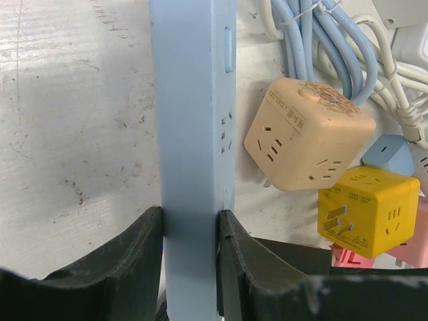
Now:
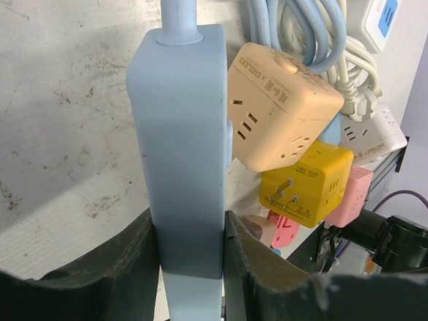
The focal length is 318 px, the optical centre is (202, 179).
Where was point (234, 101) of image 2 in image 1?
[265, 128]
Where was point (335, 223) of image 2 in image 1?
[414, 262]
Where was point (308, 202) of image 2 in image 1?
[363, 230]
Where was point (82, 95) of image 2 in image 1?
[135, 121]
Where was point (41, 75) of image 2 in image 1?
[106, 107]
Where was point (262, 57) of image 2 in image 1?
[286, 89]
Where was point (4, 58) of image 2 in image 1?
[82, 96]
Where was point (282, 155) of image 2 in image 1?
[310, 177]
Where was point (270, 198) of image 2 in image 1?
[325, 227]
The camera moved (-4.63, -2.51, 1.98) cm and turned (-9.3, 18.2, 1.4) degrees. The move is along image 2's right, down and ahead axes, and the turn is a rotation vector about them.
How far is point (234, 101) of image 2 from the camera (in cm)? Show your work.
In image 1: (265, 128)
Lens distortion: small
With the camera's turn undone = (265, 128) rotated by (9.3, -18.2, -1.4) degrees = (161, 73)
Shift in x = 161 - 234 = -73 px
Pixels from centre = 161 - 202 = -41 px
Depth = (focal length * move right - pixels from centre * move ahead) / shift = (318 * (-4.63) - (-41) * 1.98) / (-73) = (-1472.34 - (-81.18)) / (-73) = -1391.16 / (-73) = 19.1 cm
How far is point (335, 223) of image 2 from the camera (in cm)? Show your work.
In image 1: (414, 262)
Lens distortion: small
With the camera's turn undone = (414, 262) rotated by (9.3, -18.2, -1.4) degrees = (288, 198)
Shift in x = 288 - 335 = -47 px
Pixels from centre = 288 - 202 = 86 px
Depth = (focal length * move right - pixels from centre * move ahead) / shift = (318 * (-4.63) - 86 * 1.98) / (-47) = (-1472.34 - 170.28) / (-47) = -1642.62 / (-47) = 34.9 cm
